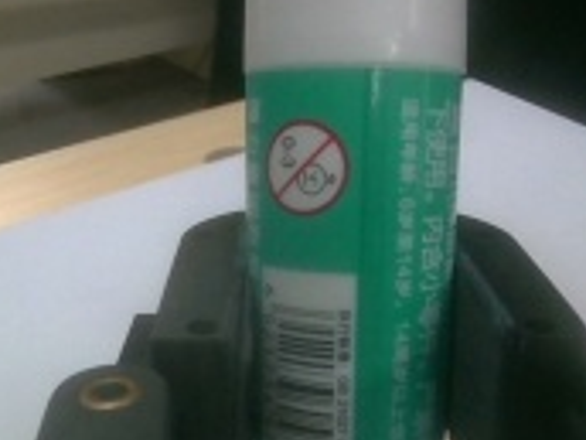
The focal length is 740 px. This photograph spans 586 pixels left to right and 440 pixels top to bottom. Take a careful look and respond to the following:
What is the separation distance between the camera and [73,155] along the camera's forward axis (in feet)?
1.687

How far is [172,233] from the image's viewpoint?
1.330 feet

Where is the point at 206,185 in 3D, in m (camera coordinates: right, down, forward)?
(-0.054, -0.021, 0.453)

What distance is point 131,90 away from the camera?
2227mm

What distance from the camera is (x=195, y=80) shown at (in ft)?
7.629

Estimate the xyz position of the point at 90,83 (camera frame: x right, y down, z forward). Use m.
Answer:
(-0.618, -0.414, 2.237)

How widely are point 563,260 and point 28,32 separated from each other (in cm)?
141.0

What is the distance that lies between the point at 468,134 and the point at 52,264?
32.7 centimetres

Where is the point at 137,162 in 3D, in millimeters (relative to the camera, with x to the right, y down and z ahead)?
(-109, -40, 515)

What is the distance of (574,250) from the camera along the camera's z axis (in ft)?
1.428

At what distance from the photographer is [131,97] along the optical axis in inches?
85.94

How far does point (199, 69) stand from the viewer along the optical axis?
231.7 centimetres

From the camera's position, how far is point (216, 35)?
1.775 meters

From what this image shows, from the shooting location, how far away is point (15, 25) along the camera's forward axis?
1.536m

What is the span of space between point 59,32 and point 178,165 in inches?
48.70
